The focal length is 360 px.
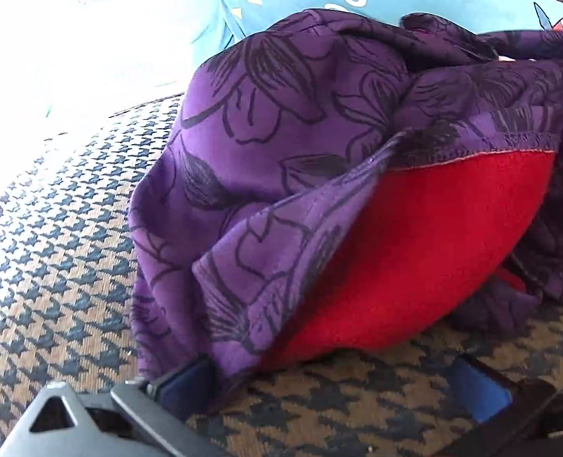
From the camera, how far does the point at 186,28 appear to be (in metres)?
0.459

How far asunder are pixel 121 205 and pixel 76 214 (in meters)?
0.047

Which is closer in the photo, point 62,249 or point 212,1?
point 62,249

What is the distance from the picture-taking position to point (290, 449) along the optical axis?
0.122m

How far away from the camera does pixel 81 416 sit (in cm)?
6.9

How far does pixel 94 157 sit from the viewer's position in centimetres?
35.7

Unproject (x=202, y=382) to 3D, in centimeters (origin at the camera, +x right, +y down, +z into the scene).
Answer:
(-3.1, 5.5, 12.3)

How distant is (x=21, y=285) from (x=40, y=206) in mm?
110

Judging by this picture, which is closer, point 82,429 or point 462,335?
point 82,429

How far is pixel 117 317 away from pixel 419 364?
162 millimetres

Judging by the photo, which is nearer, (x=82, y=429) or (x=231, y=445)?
(x=82, y=429)

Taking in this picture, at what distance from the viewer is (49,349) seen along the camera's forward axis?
0.175 metres

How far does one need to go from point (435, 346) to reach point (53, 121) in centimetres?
56.0

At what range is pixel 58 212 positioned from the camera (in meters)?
0.288

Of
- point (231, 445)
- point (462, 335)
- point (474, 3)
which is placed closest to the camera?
point (231, 445)

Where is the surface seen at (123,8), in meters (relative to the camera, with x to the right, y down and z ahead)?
(-0.243, -0.328, 0.427)

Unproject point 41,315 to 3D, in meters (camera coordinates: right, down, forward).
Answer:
(-0.161, 0.050, 0.197)

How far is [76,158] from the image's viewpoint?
366 mm

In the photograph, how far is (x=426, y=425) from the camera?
0.398 ft

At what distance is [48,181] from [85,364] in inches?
10.18

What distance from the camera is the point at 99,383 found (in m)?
0.157

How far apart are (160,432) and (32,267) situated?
23.9 cm

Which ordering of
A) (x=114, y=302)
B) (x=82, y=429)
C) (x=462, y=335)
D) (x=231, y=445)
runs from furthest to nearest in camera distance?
(x=114, y=302) → (x=462, y=335) → (x=231, y=445) → (x=82, y=429)
